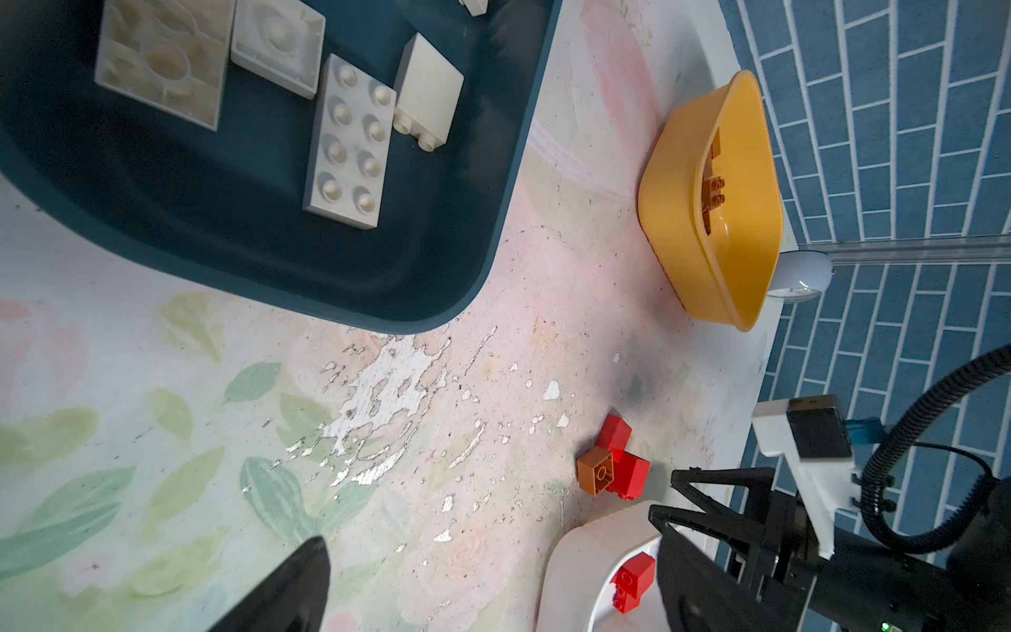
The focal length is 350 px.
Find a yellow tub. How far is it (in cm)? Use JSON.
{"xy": [721, 297], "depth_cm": 37.4}
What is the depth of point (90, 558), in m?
0.149
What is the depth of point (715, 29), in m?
0.412
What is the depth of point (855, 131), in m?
0.506
